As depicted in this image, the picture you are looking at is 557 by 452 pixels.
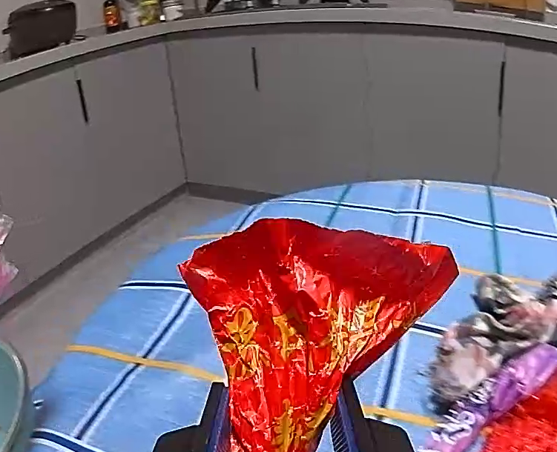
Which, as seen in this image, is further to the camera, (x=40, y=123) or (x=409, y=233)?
(x=40, y=123)

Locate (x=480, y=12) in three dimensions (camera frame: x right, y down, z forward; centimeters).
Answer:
(72.1, -79.4, 141.9)

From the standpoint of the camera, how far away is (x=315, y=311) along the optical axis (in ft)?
0.383

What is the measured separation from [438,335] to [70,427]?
244mm

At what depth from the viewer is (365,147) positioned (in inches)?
59.31

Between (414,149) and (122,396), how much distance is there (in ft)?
4.347

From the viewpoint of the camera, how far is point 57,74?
1.307 metres

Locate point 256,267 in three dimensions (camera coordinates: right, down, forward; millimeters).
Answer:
(-6, 11, 122)

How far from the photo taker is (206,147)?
1.849 metres

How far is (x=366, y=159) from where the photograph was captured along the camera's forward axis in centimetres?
152.4

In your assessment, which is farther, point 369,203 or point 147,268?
point 369,203

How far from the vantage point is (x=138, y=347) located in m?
0.295

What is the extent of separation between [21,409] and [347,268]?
0.269m

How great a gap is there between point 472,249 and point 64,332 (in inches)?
48.76

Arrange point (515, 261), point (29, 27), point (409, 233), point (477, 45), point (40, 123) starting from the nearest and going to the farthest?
1. point (515, 261)
2. point (409, 233)
3. point (477, 45)
4. point (40, 123)
5. point (29, 27)

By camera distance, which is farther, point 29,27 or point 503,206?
point 29,27

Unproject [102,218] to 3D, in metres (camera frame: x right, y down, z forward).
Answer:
(-0.653, -0.037, 1.622)

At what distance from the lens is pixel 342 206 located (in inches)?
17.99

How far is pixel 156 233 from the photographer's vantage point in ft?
5.756

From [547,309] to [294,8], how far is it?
1.381 metres

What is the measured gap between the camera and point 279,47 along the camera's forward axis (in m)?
1.488

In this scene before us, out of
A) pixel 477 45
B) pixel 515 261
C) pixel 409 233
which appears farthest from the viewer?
pixel 477 45

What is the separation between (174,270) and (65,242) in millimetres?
1285
